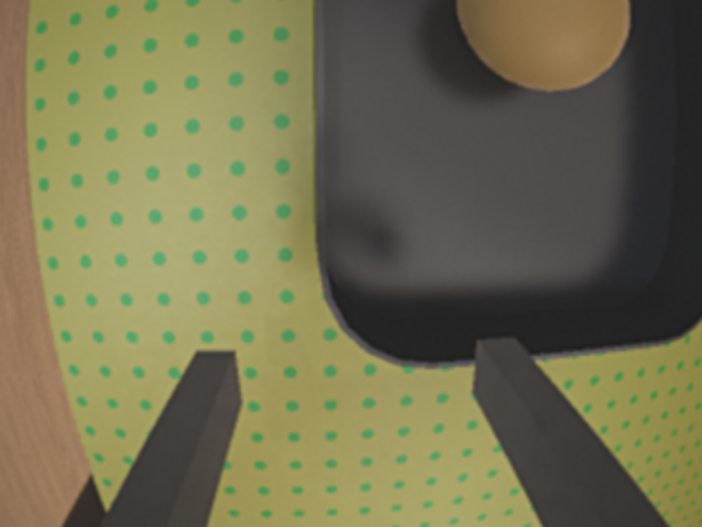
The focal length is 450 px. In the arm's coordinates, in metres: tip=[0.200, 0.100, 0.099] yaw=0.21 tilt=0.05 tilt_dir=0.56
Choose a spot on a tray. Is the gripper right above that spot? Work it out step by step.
Tray: pixel (473, 152)
Going straight down, the gripper lands at: (348, 331)
Gap right in the picture ≈ 0.060 m
Gap up in the picture ≈ 0.059 m
Picture right, in the arm's axes = (cos(yaw), sin(yaw)) = (cos(0.21), sin(0.21)) = (0.978, 0.208)
Picture up, in the arm's axes = (-sin(yaw), cos(yaw)) = (-0.208, 0.978)
Move = gap right × picture right + gap up × picture up = 0.060 × (0.978, 0.208) + 0.059 × (-0.208, 0.978) = (0.046, 0.070) m
Target = tip + move = (0.200, 0.100) + (0.046, 0.070) = (0.246, 0.170) m
Length of the move = √(0.046² + 0.070²) = 0.084 m
Lined up (within 0.02 m)? 0.084 ≥ 0.02, so no
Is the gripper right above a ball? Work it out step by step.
Ball: pixel (543, 5)
Going straight down, the gripper lands at: (348, 331)
Gap right in the picture ≈ 0.062 m
Gap up in the picture ≈ 0.107 m
Picture right, in the arm's axes = (cos(yaw), sin(yaw)) = (cos(0.21), sin(0.21)) = (0.978, 0.208)
Picture up, in the arm's axes = (-sin(yaw), cos(yaw)) = (-0.208, 0.978)
Move = gap right × picture right + gap up × picture up = 0.062 × (0.978, 0.208) + 0.107 × (-0.208, 0.978) = (0.038, 0.118) m
Target = tip + move = (0.200, 0.100) + (0.038, 0.118) = (0.238, 0.218) m
Length of the move = √(0.038² + 0.118²) = 0.124 m
Lined up (within 0.02 m)? 0.124 ≥ 0.02, so no
